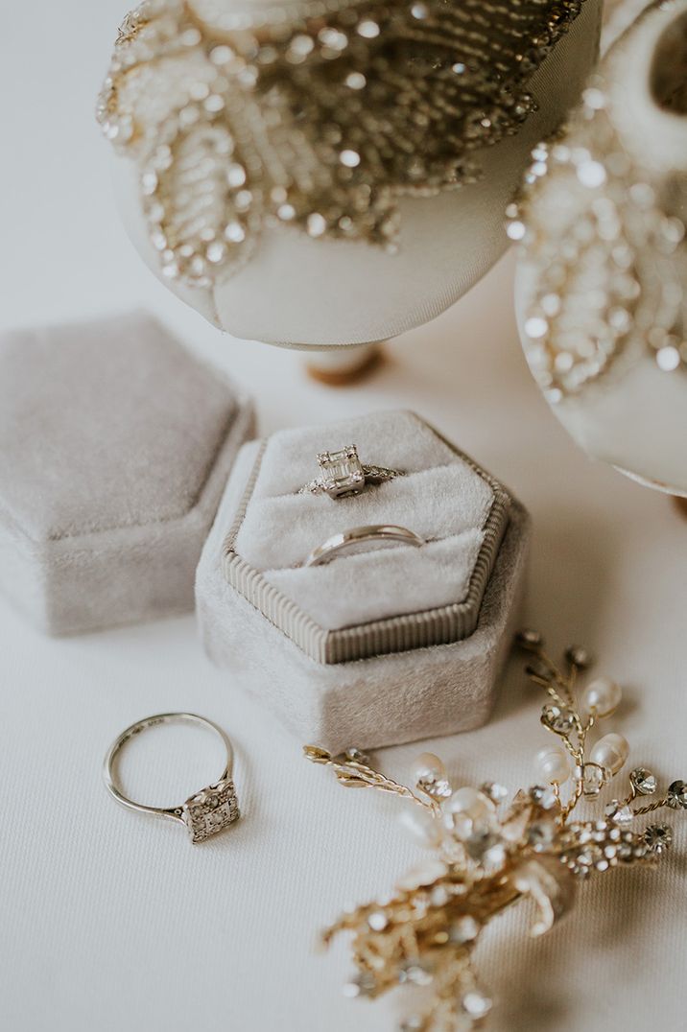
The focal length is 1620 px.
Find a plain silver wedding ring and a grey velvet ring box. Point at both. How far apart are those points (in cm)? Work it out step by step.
Plain silver wedding ring: at (361, 539), depth ≈ 25.6 cm
Grey velvet ring box: at (369, 598), depth ≈ 25.2 cm
Offset in the image plane ≈ 0.9 cm
Depth offset = 25.6 − 25.2 = 0.4 cm
Distance = √(offset in the image plane² + depth offset²) = √(0.9² + 0.4²) = 1.0 cm
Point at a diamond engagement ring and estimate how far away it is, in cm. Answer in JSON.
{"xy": [199, 804], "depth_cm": 25.3}
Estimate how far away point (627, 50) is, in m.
0.229
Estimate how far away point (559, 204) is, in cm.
22.9
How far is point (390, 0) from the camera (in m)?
0.229
